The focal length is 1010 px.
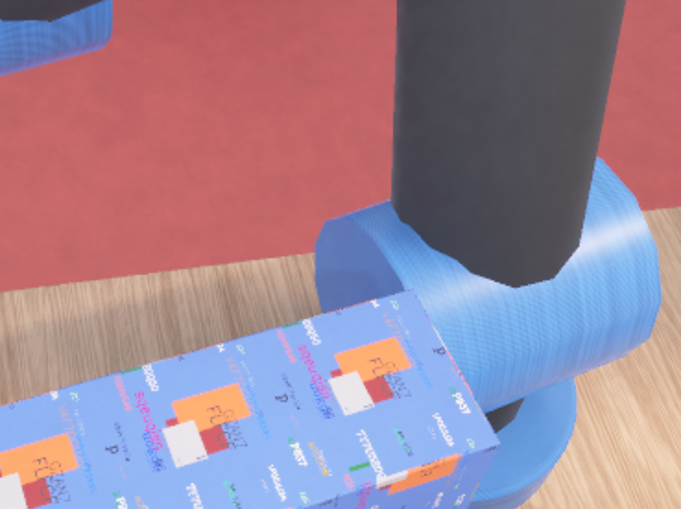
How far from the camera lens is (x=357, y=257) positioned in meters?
0.410

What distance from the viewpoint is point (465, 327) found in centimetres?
38.4

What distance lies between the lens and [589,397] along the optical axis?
21.31 inches

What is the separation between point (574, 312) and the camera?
40.5cm

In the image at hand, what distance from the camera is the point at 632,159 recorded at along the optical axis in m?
1.978

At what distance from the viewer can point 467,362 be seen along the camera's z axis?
1.273 feet

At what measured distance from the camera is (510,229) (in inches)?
14.80
